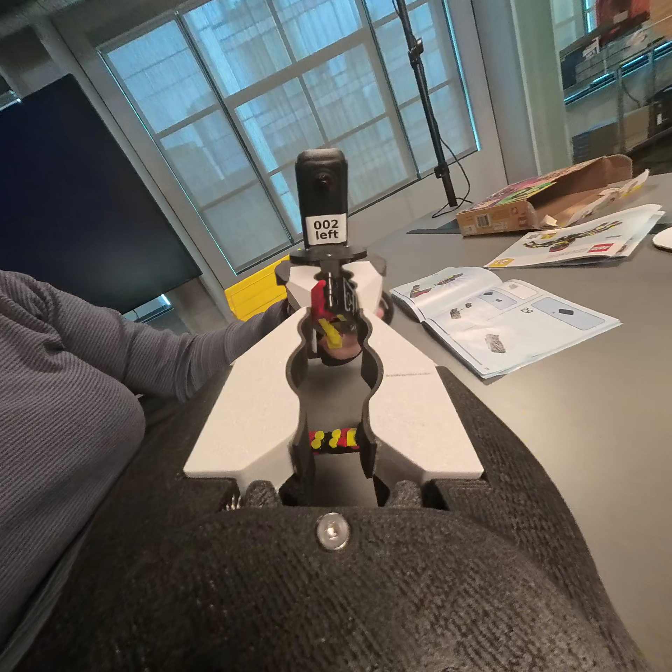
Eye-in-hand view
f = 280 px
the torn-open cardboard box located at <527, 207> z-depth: 400 millimetres
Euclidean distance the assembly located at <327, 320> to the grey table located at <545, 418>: 143 millimetres
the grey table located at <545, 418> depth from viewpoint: 168 millimetres
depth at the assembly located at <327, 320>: 142 millimetres
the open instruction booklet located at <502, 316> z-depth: 262 millimetres
